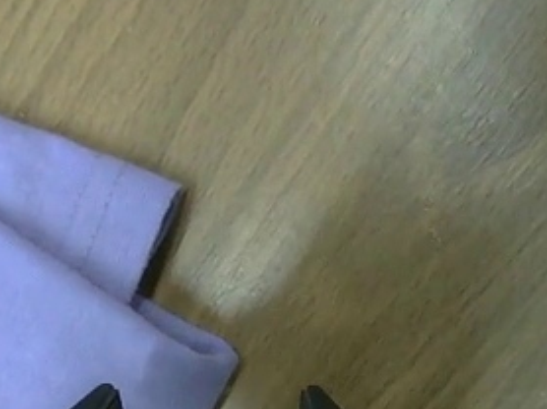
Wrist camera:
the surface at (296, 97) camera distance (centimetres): 16.8
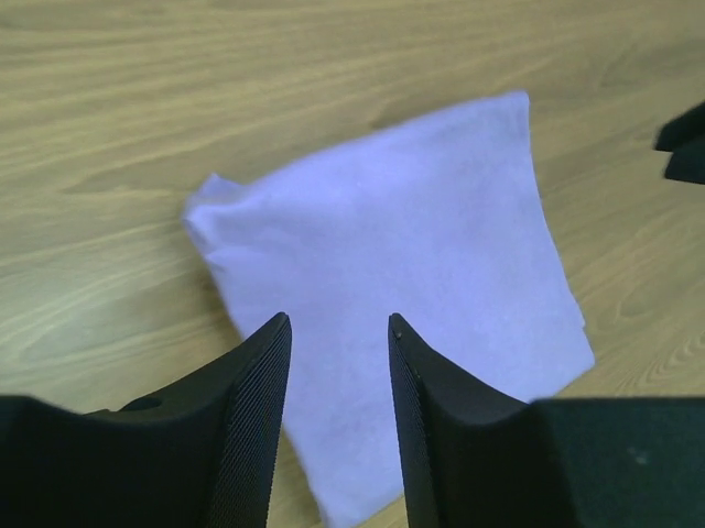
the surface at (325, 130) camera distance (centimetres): 28.6
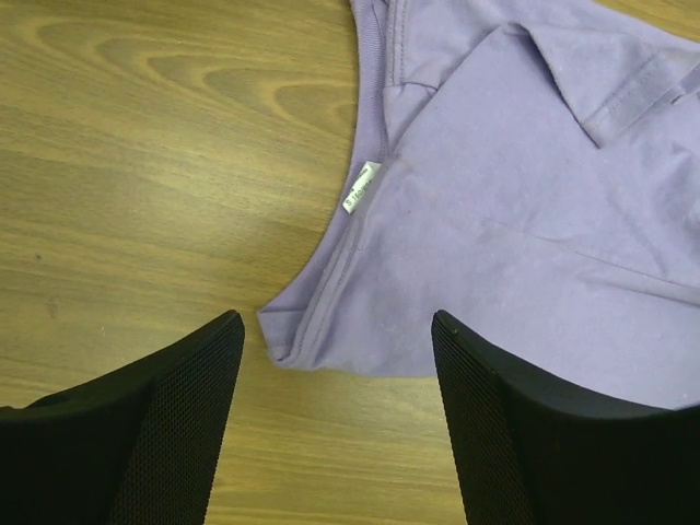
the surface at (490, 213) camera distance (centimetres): 24.4
